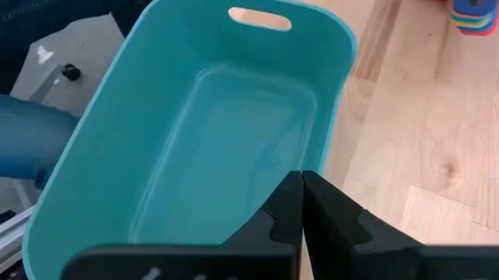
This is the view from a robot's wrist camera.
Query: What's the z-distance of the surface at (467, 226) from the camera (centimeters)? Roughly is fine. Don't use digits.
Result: Twenty-one centimetres.
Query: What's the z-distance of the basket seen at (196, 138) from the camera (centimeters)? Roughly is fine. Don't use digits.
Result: Twenty-six centimetres.
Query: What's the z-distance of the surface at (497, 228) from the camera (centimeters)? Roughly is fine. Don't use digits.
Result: Twenty centimetres.
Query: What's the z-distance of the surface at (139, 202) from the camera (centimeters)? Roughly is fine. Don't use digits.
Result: Twenty-four centimetres.
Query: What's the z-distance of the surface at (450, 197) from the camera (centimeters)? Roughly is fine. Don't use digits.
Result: Twenty-one centimetres.
